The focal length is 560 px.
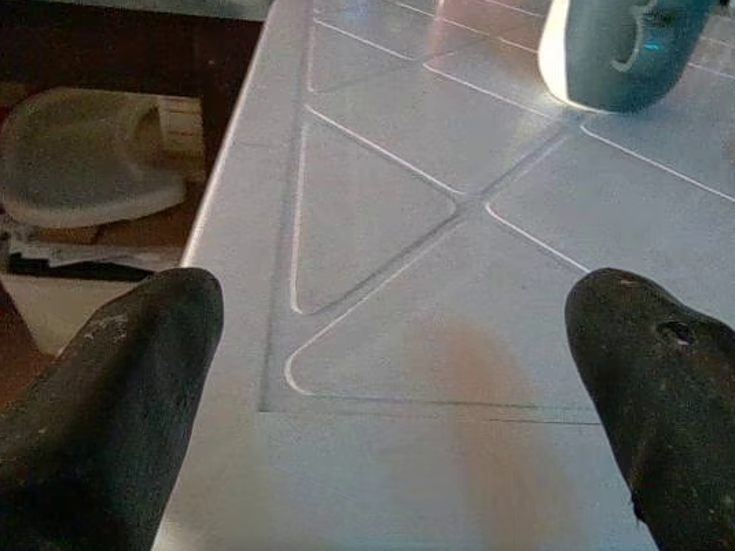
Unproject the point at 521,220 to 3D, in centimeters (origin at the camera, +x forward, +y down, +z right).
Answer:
(19.8, -1.9, 5.4)

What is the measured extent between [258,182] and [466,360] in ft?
0.31

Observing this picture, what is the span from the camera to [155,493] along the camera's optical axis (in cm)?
7.2

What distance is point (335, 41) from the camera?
31.2cm

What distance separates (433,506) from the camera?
4.26 inches

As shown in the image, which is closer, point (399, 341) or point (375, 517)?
point (375, 517)

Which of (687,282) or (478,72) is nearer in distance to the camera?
(687,282)

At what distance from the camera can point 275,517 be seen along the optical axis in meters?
0.10

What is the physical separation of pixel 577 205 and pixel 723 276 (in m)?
0.05

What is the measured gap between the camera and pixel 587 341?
93 millimetres

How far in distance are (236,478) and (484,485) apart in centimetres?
4.9

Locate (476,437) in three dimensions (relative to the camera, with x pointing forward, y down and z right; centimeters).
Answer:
(12.2, 3.5, 2.4)

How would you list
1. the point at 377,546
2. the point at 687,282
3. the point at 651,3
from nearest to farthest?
the point at 377,546
the point at 687,282
the point at 651,3

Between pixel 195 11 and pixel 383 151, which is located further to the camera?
pixel 195 11

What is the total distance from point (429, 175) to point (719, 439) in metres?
0.16

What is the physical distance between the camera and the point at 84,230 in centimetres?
85.0

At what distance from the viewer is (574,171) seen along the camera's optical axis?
0.24 m

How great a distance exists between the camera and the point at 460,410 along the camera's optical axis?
12.8 cm

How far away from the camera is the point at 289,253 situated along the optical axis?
0.17 metres

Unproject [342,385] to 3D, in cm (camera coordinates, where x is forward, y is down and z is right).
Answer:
(12.9, 2.5, -0.6)

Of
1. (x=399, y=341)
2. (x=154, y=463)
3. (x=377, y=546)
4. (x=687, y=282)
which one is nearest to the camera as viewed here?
(x=154, y=463)

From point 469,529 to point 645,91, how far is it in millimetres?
263

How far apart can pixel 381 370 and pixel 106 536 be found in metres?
0.08
